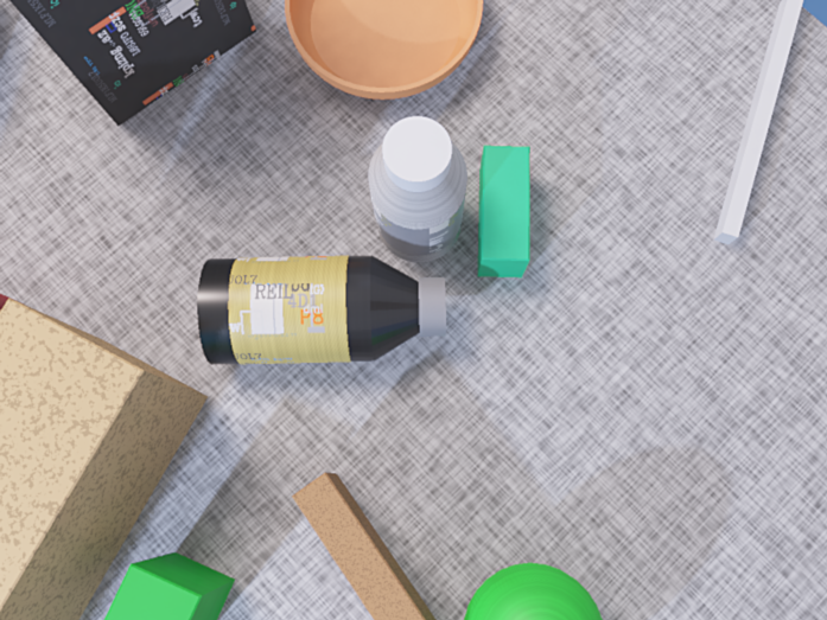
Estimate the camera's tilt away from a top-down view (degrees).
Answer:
12 deg
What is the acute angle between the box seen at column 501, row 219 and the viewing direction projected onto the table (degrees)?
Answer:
6 deg
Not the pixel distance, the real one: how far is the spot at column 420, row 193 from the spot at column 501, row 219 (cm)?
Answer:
6.5 centimetres
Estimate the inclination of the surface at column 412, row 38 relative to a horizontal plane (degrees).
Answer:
0 deg
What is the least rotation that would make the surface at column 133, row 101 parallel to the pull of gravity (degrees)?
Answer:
0 deg
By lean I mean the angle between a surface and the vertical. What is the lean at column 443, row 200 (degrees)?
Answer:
27 deg
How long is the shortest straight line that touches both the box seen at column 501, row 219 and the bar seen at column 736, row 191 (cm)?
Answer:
10.6 centimetres
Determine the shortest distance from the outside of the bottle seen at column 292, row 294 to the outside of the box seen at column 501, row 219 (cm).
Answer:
2.0 centimetres
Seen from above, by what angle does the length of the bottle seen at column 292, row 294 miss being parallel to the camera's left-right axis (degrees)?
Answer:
1 deg
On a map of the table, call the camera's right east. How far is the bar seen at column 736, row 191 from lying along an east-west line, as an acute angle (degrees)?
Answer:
71 deg
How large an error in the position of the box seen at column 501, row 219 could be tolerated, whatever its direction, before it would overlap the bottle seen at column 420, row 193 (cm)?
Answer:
0.9 centimetres
